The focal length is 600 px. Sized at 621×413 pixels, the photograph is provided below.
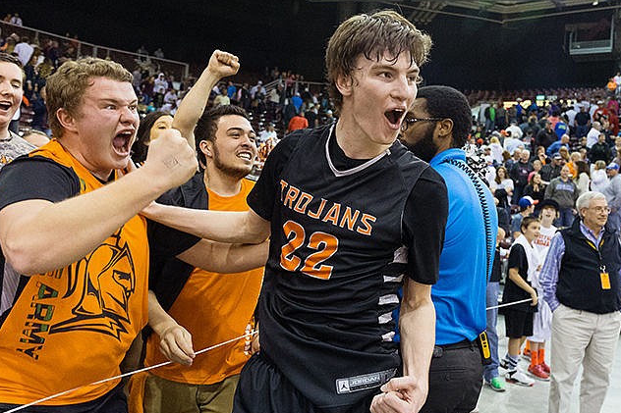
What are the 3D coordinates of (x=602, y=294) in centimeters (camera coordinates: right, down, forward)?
(246, 74, 510)

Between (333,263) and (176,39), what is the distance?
975 inches

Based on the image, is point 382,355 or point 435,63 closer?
point 382,355

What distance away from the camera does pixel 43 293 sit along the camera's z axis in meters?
1.78

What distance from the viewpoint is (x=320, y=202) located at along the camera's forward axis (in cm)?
184

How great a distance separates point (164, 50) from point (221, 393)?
77.0ft

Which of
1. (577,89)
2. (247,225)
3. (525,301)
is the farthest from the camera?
(577,89)

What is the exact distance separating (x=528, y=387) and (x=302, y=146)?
5.50 metres

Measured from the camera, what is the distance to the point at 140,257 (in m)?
2.09

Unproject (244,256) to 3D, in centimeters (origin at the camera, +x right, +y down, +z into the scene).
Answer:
(-27, 21, 245)

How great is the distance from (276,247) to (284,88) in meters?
21.6

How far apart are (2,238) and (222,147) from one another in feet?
5.30

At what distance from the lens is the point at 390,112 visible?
1.84 meters

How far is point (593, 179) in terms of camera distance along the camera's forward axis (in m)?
11.5

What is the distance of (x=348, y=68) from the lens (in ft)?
6.30

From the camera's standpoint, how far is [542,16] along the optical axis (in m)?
28.9

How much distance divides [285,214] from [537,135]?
52.8 feet

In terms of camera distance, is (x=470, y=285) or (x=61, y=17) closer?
(x=470, y=285)

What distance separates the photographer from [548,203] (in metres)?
7.61

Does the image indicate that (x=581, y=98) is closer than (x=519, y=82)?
Yes

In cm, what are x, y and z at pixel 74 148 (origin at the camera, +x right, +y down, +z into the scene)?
(-79, -19, 200)

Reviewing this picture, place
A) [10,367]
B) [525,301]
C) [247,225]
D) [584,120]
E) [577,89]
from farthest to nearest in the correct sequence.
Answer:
[577,89]
[584,120]
[525,301]
[247,225]
[10,367]

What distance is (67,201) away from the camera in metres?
1.46
